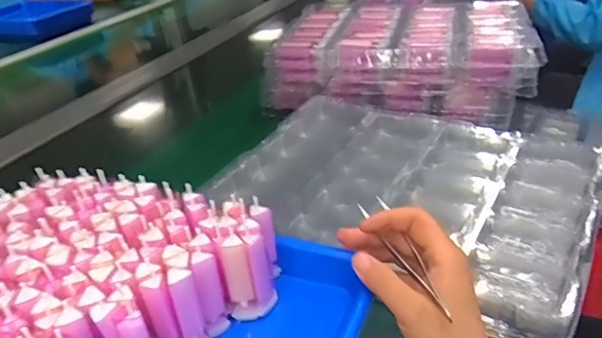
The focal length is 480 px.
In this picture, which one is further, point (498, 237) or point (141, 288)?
point (498, 237)

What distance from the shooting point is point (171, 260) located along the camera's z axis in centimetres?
31.6

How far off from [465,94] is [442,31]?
0.448 ft

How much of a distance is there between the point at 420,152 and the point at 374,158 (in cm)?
6.1

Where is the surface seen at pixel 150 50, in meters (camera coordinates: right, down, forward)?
(-0.659, -0.518, 2.166)

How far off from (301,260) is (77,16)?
1.598 metres

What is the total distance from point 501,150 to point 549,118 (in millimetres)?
587

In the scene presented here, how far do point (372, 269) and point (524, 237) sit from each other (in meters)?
0.233

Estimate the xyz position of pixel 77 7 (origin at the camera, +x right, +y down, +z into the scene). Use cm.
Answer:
(-73.8, -53.3, 165.2)

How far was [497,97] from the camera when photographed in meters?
0.701

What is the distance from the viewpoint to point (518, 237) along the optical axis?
1.550ft

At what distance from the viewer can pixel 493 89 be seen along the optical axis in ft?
2.277

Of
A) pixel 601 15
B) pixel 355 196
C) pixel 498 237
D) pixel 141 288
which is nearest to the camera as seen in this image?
pixel 141 288

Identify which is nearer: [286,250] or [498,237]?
[286,250]

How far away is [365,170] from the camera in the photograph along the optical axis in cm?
61.2

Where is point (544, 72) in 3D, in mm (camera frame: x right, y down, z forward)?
(751, -298, 1449)

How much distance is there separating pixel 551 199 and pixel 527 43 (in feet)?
0.933

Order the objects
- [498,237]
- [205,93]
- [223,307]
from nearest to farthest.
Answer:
[223,307] < [498,237] < [205,93]

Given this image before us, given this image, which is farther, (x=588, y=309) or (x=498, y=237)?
(x=588, y=309)

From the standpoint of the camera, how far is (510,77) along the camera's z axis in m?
0.699

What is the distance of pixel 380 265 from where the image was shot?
12.82 inches

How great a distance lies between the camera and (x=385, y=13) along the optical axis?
3.053ft

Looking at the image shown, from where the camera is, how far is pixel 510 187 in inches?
20.92
